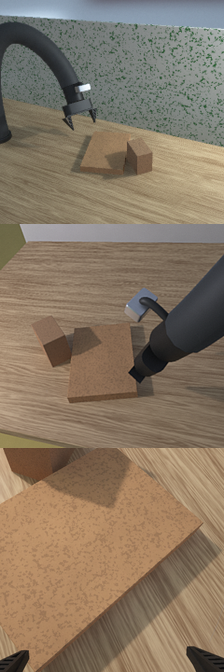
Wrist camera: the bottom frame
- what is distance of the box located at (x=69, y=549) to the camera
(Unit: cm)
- 21.7 cm
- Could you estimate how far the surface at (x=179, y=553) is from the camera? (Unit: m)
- 0.259 m
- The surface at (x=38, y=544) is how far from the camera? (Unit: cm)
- 21.6 cm
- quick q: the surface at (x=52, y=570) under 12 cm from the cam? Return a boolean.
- false
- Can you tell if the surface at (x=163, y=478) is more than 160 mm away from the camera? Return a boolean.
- true
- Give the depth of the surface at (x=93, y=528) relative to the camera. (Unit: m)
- 0.230 m
